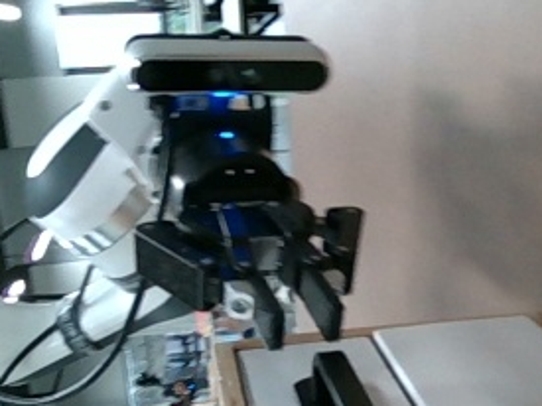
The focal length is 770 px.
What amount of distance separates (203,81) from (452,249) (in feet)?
0.832

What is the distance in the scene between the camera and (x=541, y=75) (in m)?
0.450

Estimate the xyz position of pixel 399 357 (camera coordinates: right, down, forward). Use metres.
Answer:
(0.069, 0.083, 0.401)

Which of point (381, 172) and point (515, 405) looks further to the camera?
point (381, 172)

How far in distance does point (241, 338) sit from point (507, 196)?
205 mm

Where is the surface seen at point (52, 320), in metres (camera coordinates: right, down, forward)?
(-0.187, 0.102, 0.660)

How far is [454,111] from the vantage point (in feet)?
1.945

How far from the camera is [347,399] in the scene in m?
0.301

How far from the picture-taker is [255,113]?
1.706 ft

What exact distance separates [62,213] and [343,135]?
1.546ft

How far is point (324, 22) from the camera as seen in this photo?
3.478 feet

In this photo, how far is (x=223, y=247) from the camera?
0.463 metres

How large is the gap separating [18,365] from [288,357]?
0.328m

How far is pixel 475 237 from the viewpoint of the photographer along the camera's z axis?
0.565 metres

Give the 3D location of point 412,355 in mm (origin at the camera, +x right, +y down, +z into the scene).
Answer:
(77, 83, 403)

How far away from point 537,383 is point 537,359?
27 millimetres

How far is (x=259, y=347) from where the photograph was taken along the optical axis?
0.426 m

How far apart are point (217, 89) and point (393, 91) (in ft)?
1.014

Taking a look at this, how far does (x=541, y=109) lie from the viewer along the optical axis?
45.2cm
